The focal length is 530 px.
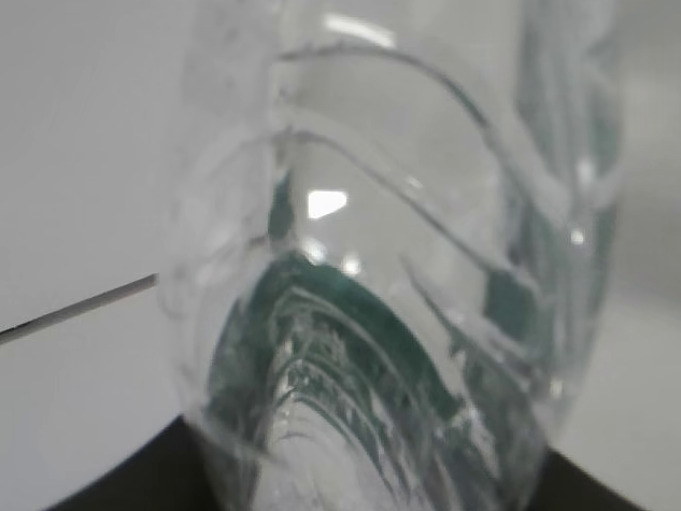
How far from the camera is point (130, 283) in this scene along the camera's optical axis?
34.7cm

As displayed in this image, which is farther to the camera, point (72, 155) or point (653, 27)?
point (72, 155)

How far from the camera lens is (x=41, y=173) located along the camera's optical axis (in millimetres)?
312

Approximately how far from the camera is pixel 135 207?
34.1 centimetres

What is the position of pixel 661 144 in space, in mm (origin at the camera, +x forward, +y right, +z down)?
(209, 126, -44)

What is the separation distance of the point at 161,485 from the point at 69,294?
29.6 centimetres

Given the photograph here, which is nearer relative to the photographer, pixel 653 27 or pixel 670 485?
pixel 653 27

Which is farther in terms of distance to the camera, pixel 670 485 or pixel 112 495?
pixel 670 485

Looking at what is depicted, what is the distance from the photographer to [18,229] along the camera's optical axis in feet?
1.020

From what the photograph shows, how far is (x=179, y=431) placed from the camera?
3.34 inches

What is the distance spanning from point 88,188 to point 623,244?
11.69 inches

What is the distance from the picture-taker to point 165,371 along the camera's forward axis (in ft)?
1.212

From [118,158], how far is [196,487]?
30.2 centimetres

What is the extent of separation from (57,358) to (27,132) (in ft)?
0.453

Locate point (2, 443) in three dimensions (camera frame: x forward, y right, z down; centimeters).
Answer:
(32.7, -20.4, 11.4)

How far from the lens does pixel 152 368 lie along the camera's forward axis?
14.36 inches

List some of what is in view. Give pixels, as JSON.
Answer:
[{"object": "Yibao mineral water", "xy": [395, 318]}]

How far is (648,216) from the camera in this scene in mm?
224
